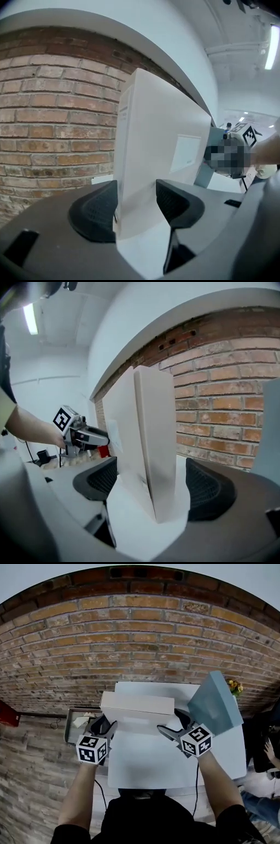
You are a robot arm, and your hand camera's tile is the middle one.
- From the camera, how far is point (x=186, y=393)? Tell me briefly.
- The camera is separated from point (x=186, y=393) by 33.2 cm.
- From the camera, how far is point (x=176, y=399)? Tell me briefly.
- The camera is separated from point (x=176, y=399) by 37.8 cm.
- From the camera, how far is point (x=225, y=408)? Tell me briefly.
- The camera is separated from point (x=225, y=408) by 21.2 cm.
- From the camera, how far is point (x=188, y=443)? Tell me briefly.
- The camera is separated from point (x=188, y=443) by 36.3 cm.
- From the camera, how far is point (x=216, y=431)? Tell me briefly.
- The camera is separated from point (x=216, y=431) by 25.1 cm.
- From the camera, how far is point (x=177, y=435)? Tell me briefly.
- The camera is separated from point (x=177, y=435) by 40.6 cm.
